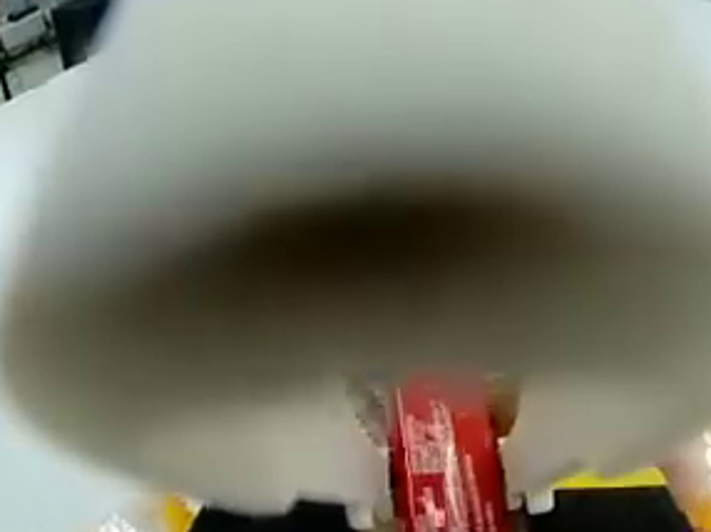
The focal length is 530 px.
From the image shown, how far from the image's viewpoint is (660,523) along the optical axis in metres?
0.064

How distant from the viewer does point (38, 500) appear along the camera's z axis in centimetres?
15.5

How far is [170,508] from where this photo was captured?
150 mm

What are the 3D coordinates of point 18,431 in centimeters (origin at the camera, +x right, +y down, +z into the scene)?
(-14.1, 7.2, 17.8)

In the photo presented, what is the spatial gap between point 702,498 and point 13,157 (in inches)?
18.66

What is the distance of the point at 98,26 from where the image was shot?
1.988m

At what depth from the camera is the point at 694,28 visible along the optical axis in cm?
48.4

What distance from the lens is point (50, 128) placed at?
1.300ft

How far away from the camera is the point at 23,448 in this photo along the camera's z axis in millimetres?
172

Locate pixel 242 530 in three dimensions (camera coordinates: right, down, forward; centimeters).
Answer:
(-1.9, 4.2, 7.5)

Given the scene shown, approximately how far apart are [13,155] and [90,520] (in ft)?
1.092

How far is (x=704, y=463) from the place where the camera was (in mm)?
117

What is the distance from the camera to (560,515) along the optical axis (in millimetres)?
72

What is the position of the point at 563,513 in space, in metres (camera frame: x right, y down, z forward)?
(0.031, 0.041, 0.072)
